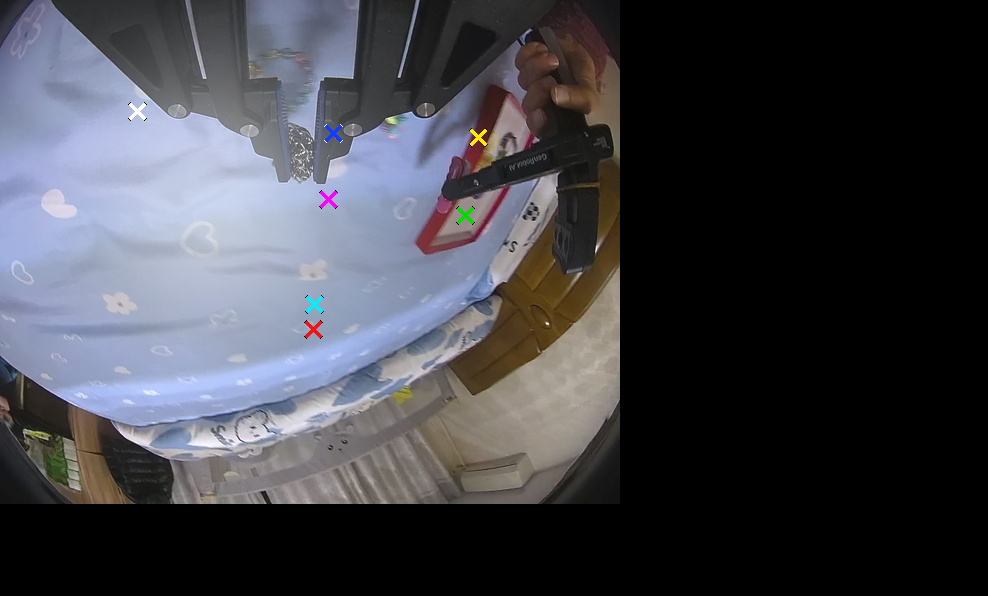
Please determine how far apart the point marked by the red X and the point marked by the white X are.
About 41.6 cm, straight-line.

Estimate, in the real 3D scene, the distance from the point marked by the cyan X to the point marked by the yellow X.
Looks like 34.3 cm.

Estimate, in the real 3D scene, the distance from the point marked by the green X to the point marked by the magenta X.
My estimate is 32.3 cm.

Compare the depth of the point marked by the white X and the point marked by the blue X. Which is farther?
The point marked by the white X is further away.

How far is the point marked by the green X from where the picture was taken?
38.3 cm.

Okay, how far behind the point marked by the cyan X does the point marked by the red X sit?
Roughly 5.8 cm farther from the camera.

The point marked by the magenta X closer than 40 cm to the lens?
Yes.

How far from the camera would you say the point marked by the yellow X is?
Close to 23.0 cm.

